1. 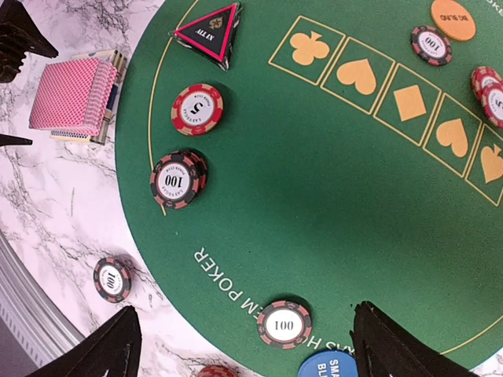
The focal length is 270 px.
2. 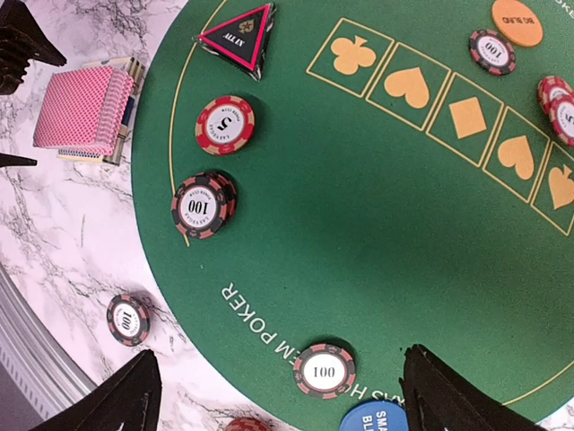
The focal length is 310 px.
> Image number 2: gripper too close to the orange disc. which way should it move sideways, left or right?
left
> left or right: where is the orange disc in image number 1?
right
